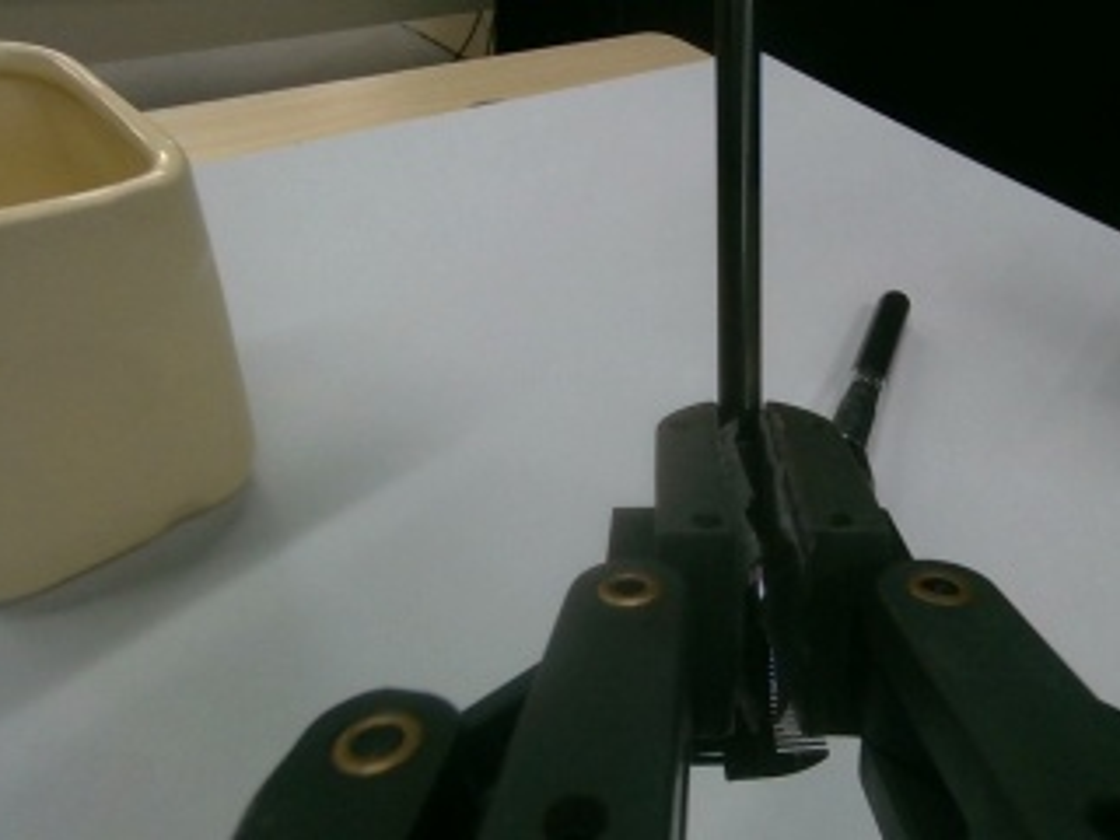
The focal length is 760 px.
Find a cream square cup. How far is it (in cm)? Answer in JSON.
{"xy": [47, 330], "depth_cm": 15.8}
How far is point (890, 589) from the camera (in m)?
0.071
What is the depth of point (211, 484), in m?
0.219
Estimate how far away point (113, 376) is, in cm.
17.6
